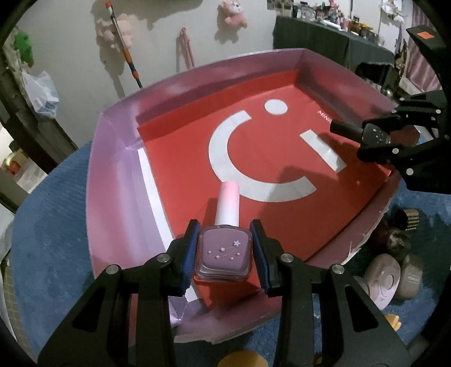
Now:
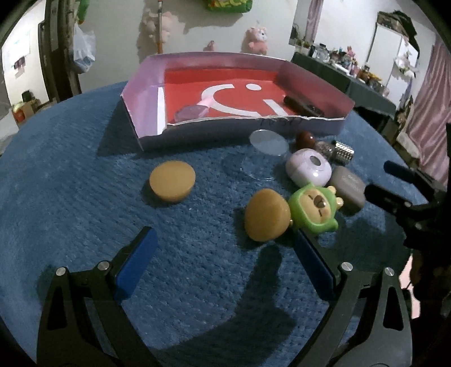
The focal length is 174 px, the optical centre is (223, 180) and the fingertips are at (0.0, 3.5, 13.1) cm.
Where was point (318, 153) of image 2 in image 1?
[392, 261]
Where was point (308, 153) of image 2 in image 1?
[384, 273]
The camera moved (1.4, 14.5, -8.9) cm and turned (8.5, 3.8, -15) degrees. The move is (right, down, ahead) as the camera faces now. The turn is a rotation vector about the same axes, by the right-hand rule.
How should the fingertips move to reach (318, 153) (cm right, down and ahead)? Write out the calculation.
Match in image 1: (392, 261)
Lens distortion: too large to triangulate
Estimated depth ~ 16.7 cm
Right of the camera ~ 10.3 cm
Down from the camera ~ -2.8 cm
Offset = (right, down, depth) - fingertips = (10.3, -2.8, 16.7) - (0.0, 3.5, 13.1) = (10.3, -6.3, 3.6) cm
Is that point where the fingertips would close? no
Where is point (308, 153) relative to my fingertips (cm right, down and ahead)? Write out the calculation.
Match in image 1: (384, 273)
Lens distortion: too large to triangulate
Estimated depth ~ 16.1 cm
Right of the camera ~ 8.6 cm
Down from the camera ~ -2.7 cm
Offset = (right, down, depth) - fingertips = (8.6, -2.7, 16.1) - (0.0, 3.5, 13.1) = (8.6, -6.2, 3.0) cm
Is that point where the fingertips would close? no
